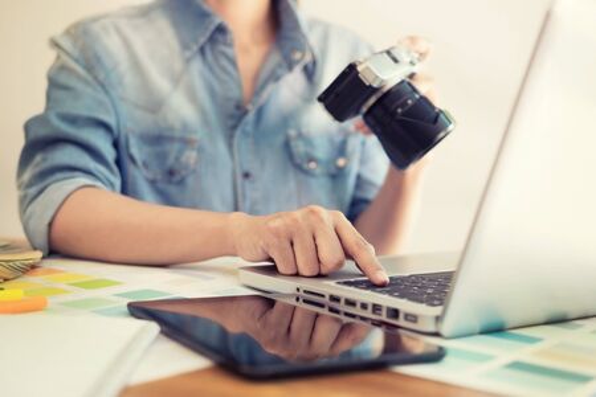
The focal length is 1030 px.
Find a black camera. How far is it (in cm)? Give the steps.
Location: (388, 105)
Opposite edges: (346, 68), (435, 144)
Apparent size = sqrt((435 - 346)^2 + (144 - 68)^2) = 117 px
True size: about 12.9 cm
Distance = focal length * true size / apparent size = 1030 * 12.9 / 117 = 113.6 cm
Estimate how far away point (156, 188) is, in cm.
157.0
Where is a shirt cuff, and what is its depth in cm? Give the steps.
Location: (49, 209)
Opposite edges: (28, 238), (76, 177)
Apparent size = sqrt((76 - 28)^2 + (238 - 177)^2) = 78 px
True size: about 9.6 cm
Distance = focal length * true size / apparent size = 1030 * 9.6 / 78 = 126.8 cm
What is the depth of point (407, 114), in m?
1.120
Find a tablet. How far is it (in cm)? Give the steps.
Location: (280, 338)
Opposite edges: (131, 314), (441, 356)
Apparent size = sqrt((441 - 131)^2 + (356 - 314)^2) = 313 px
True size: about 24.3 cm
Distance = focal length * true size / apparent size = 1030 * 24.3 / 313 = 80.0 cm
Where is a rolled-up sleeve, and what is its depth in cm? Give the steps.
Location: (65, 143)
Opposite edges: (41, 249), (84, 53)
Apparent size = sqrt((84 - 41)^2 + (249 - 53)^2) = 201 px
True size: about 26.7 cm
Distance = focal length * true size / apparent size = 1030 * 26.7 / 201 = 136.8 cm
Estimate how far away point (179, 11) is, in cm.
159.8
